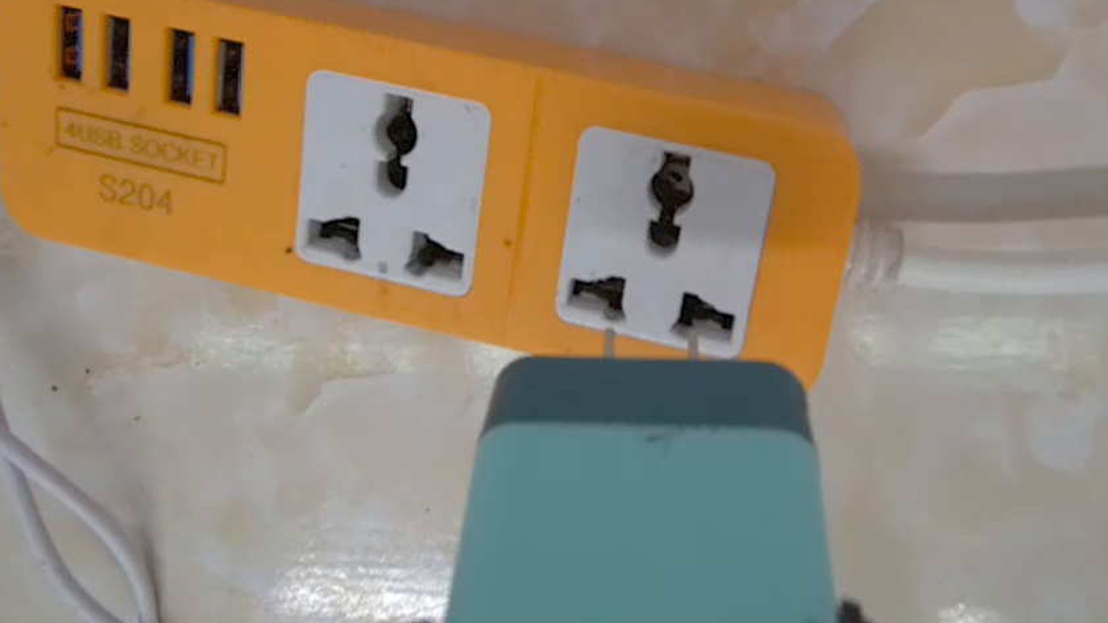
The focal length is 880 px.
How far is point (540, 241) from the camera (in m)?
0.153
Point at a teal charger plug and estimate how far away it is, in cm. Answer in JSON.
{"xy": [642, 614], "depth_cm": 8.6}
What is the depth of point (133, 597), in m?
0.220
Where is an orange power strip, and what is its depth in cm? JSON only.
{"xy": [536, 196], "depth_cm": 15.2}
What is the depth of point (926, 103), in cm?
17.0
